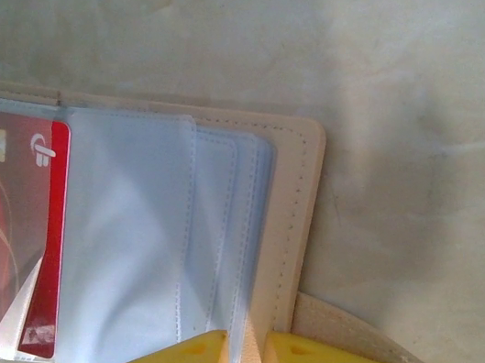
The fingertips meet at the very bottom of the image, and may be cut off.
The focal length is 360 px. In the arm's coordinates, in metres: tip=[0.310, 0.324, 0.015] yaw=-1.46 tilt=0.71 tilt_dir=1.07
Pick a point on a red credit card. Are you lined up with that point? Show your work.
Red credit card: at (8, 153)
Where the gripper would land, going straight down: (252, 348)
Error right in the image ≈ -0.095 m
Error up in the image ≈ 0.054 m
Image right, in the arm's axes = (cos(yaw), sin(yaw)) = (cos(-1.46), sin(-1.46)) = (0.111, -0.994)
Image up, in the arm's axes = (-sin(yaw), cos(yaw)) = (0.994, 0.111)
Move = error right × image right + error up × image up = -0.095 × (0.111, -0.994) + 0.054 × (0.994, 0.111) = (0.043, 0.100) m
New position = tip + move = (0.310, 0.324) + (0.043, 0.100) = (0.353, 0.424) m
Distance to move = √(0.043² + 0.100²) = 0.109 m
Lined up (within 0.02 m)? 0.109 ≥ 0.02, so no
